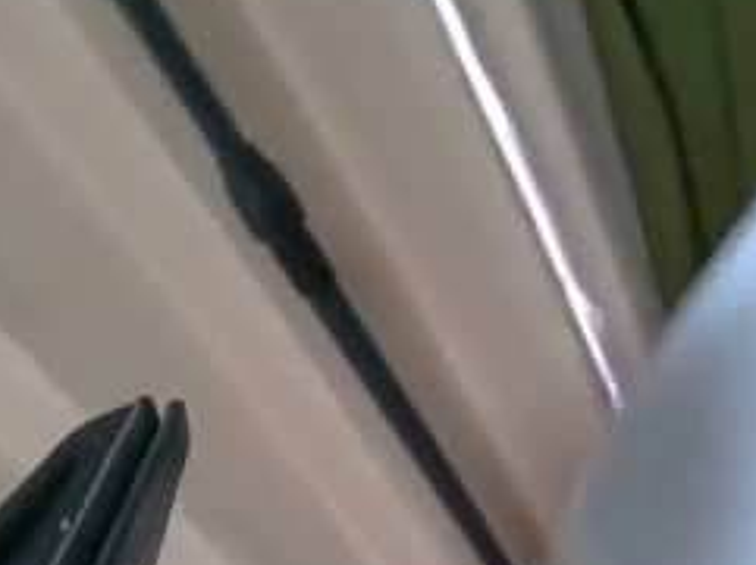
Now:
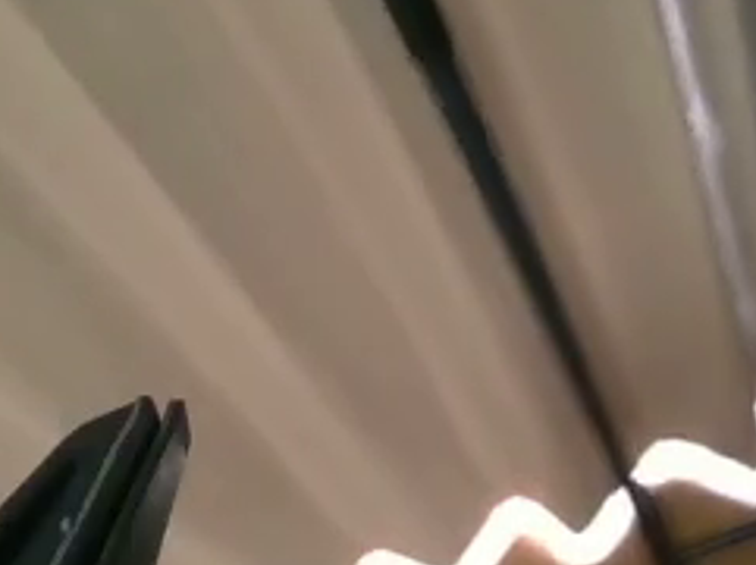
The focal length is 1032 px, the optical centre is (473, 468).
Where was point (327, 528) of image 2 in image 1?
out of view
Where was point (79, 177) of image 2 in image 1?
[6, 409]
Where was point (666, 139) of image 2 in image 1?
[551, 328]
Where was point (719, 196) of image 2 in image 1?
[607, 373]
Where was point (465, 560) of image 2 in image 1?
out of view
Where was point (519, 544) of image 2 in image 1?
out of view
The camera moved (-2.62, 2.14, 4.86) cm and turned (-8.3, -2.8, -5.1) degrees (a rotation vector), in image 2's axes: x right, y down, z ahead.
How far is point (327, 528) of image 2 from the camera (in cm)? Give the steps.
In image 1: out of view, so can't triangulate
Depth by eye ≈ 119.3 cm
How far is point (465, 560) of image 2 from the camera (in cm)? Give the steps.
In image 1: out of view, so can't triangulate
Depth by eye ≈ 126.4 cm
